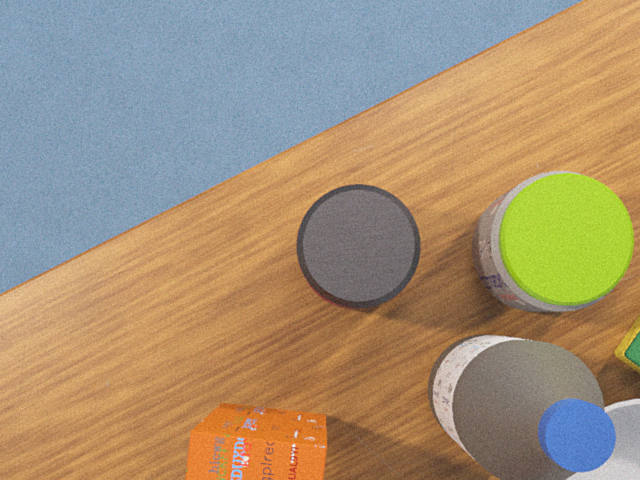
(1) Is the distance from the camera to the jar @ (553, 243) smaller than the distance from the camera to the bottle @ (521, 407)?
Solution: no
(2) What's the depth to the can @ (358, 246)? In cm, please. Answer in a sentence.
Solution: From the look of it, the can @ (358, 246) is 69.9 cm from the camera.
(3) In this image, is point (244, 265) over 40 cm away from the camera?
Solution: yes
(4) I want to know how far point (167, 407) is from the camera. In cm, please. Answer in a sentence.
Solution: The image puts point (167, 407) at a depth of 80.2 cm.
(5) Camera distance of point (632, 278)? In cm, please. Answer in a sentence.
Solution: Point (632, 278) sits 80.8 cm from the camera.
